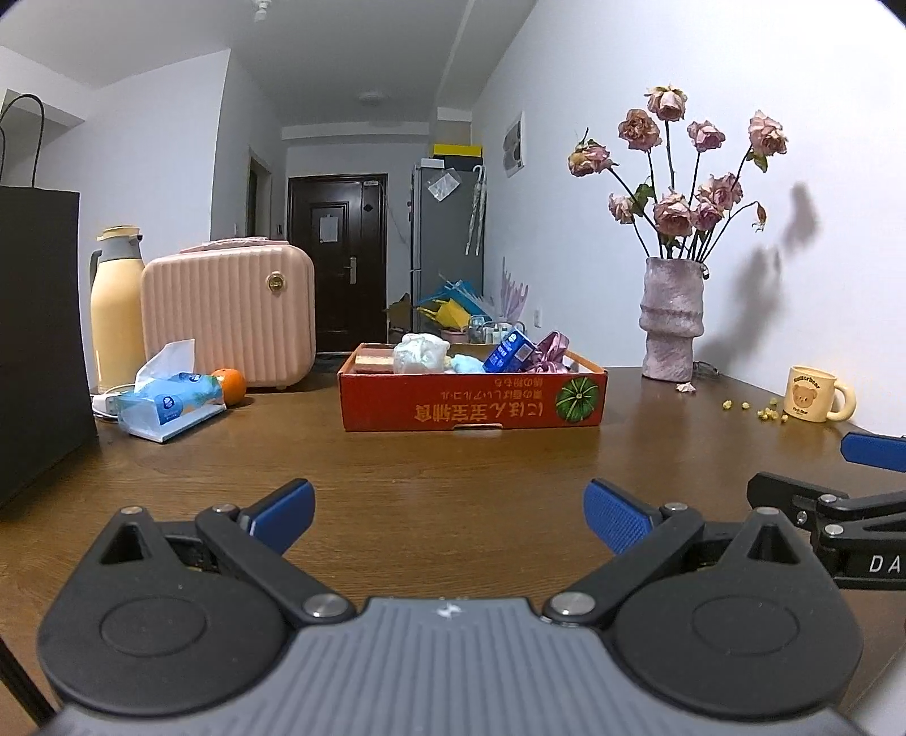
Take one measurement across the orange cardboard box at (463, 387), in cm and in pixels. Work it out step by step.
Physical span ≈ 32.8 cm
Opposite edges: (340, 387), (606, 387)
Span in pixels = 606 - 340 = 266 px
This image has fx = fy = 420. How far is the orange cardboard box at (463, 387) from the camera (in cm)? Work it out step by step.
Distance = focal length × physical span / span in pixels = 420 × 32.8 / 266 = 51.8 cm
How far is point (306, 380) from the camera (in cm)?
74.5
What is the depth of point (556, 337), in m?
0.57
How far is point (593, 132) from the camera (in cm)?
137.2
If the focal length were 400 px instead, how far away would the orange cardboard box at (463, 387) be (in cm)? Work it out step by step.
Distance = focal length × physical span / span in pixels = 400 × 32.8 / 266 = 49.3 cm
